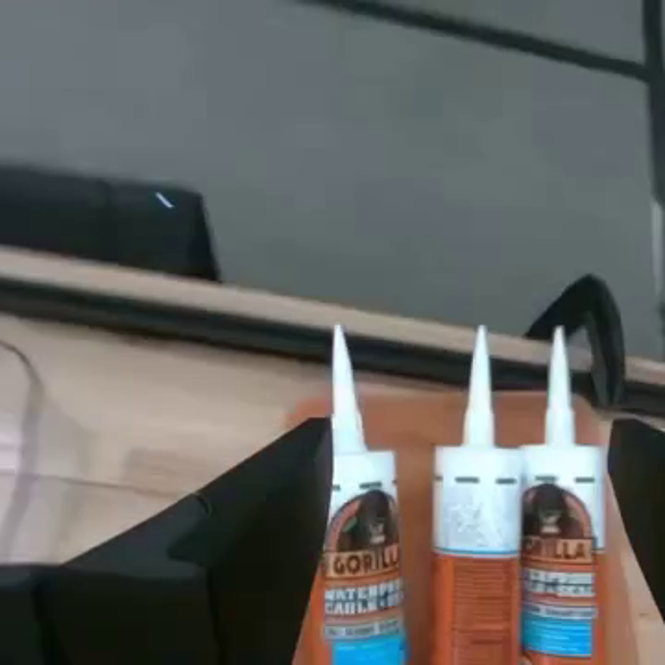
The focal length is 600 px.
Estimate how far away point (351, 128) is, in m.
1.51
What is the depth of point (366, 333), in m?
0.42
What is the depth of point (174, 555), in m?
0.06
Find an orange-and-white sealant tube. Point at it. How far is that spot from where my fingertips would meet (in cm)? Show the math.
Where the fingertips would meet: pixel (473, 437), depth ~ 10.9 cm
Orange-and-white sealant tube: pixel (477, 468), depth ~ 32.1 cm
Forward = object depth - fingertip depth = 32.1 - 10.9 = 21.2 cm
Right of the fingertips ~ 2.3 cm
Down from the fingertips ~ 5.2 cm
Distance = sqrt(forward**2 + right**2 + down**2) = sqrt(21.2**2 + 2.3**2 + 5.2**2) = 21.9 cm
